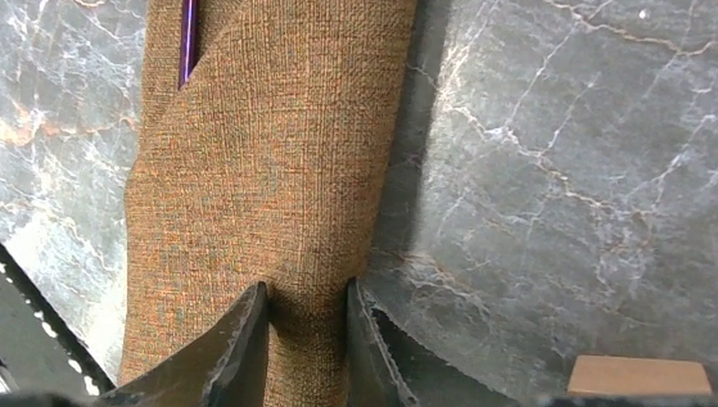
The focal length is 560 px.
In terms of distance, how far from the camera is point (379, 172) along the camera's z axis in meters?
0.14

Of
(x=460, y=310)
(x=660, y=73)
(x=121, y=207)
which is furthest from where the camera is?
(x=121, y=207)

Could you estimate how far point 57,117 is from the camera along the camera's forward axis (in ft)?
0.71

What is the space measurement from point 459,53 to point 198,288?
9.6 cm

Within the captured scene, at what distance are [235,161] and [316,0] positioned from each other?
46mm

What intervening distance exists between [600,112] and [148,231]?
4.93 inches

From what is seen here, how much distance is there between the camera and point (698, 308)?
12.6 cm

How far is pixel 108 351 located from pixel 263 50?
0.14m

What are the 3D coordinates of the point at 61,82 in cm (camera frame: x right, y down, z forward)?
(-11.8, -4.8, 21.3)

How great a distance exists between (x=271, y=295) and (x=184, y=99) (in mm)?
60

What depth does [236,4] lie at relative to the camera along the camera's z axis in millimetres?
155

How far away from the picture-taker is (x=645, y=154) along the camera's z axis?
0.13 meters

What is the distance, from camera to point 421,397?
76 millimetres

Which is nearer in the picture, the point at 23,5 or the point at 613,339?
the point at 613,339

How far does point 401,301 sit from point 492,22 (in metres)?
0.08

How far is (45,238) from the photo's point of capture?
223mm

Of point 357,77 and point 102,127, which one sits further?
point 102,127

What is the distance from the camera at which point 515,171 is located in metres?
0.14

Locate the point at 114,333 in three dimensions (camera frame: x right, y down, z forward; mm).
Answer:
(-96, 51, 208)

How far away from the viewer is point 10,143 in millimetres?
230

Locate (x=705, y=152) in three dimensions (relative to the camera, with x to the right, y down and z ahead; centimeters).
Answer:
(7.3, -1.1, 12.5)

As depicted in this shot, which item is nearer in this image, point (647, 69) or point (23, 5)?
point (647, 69)

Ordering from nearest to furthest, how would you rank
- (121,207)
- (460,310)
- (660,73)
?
(660,73) < (460,310) < (121,207)
